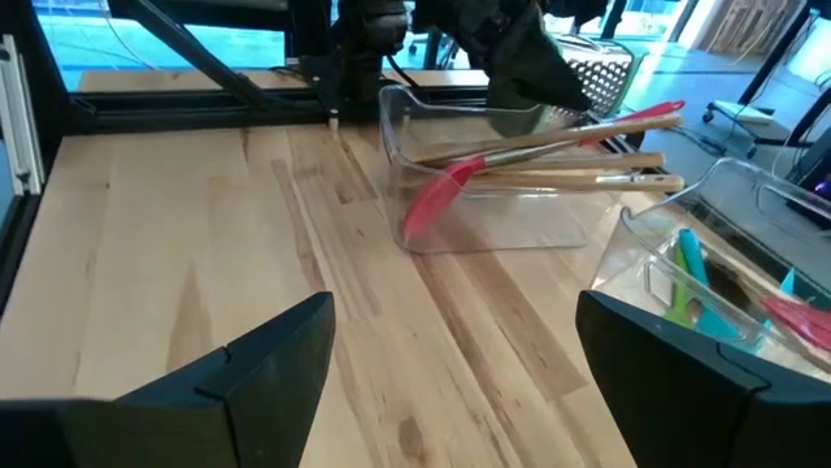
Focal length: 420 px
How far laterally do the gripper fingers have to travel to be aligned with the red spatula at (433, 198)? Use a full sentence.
The horizontal offset in the image from the tool tip to the red spatula at (433, 198) is 0.2 centimetres left.
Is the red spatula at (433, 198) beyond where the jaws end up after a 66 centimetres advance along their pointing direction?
Nope.
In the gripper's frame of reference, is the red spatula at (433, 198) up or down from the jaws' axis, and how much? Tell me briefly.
Move 5.2 centimetres down.
